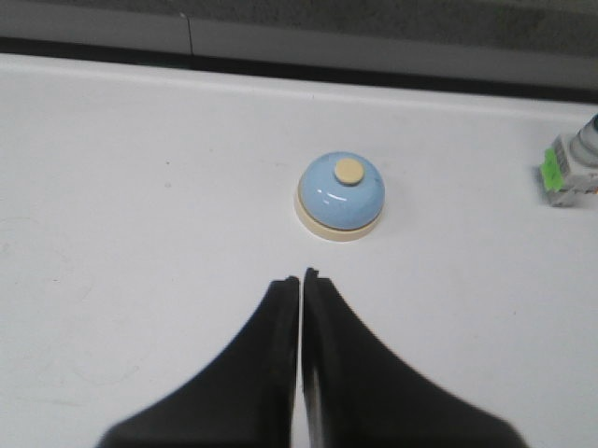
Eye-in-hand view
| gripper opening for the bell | 6 centimetres |
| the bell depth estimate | 30 centimetres |
